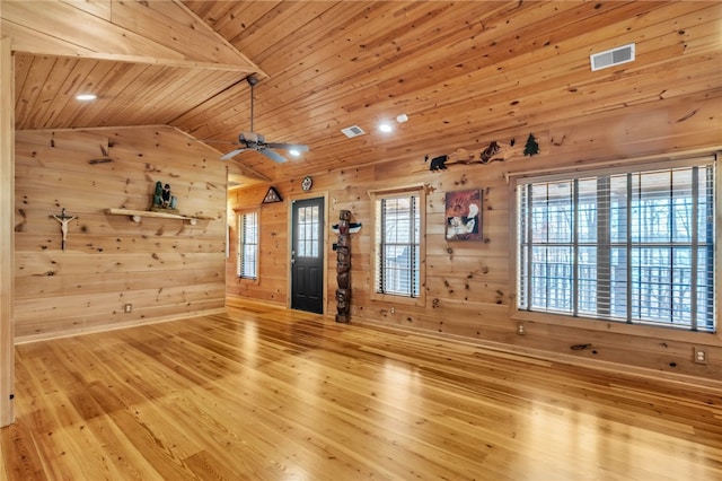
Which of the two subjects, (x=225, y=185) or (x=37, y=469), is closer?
(x=37, y=469)

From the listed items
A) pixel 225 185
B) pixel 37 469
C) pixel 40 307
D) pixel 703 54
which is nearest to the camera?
pixel 37 469

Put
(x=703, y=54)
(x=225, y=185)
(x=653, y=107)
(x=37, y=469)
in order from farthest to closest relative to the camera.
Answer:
(x=225, y=185), (x=653, y=107), (x=703, y=54), (x=37, y=469)

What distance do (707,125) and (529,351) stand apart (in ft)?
9.14

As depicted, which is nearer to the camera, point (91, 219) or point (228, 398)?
point (228, 398)

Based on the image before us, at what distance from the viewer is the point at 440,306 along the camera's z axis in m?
4.68

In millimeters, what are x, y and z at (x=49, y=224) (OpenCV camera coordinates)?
(-4200, -220, 4496)

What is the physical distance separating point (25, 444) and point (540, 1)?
183 inches

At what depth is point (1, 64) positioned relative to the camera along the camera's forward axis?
2221 millimetres

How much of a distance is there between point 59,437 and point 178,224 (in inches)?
161

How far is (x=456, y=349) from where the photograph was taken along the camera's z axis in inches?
163

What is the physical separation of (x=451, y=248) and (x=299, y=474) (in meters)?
3.39

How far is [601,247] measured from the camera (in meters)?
3.57

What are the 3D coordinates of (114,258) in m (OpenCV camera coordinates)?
(-3.74, 0.27, 5.06)

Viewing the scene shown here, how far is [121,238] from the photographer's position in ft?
16.9

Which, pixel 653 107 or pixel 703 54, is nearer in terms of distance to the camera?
pixel 703 54

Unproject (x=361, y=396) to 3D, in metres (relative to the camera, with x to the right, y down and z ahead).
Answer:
(0.00, 1.31, 2.80)

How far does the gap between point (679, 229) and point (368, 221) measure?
12.3ft

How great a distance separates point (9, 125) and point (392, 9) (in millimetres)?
2967

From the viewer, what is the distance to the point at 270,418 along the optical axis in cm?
243

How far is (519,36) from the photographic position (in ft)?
9.30

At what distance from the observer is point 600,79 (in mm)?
3115

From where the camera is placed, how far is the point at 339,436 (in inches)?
87.0
